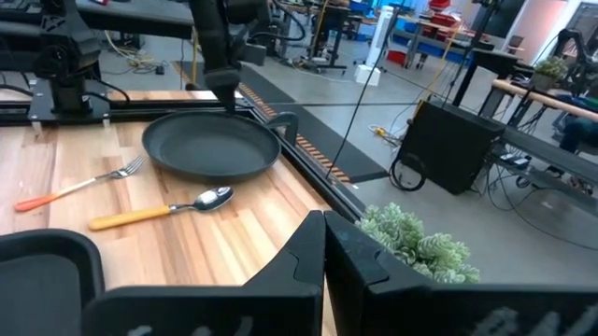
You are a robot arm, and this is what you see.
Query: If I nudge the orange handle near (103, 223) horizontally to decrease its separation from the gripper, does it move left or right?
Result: right
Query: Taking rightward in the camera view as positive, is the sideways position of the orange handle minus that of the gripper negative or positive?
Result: negative
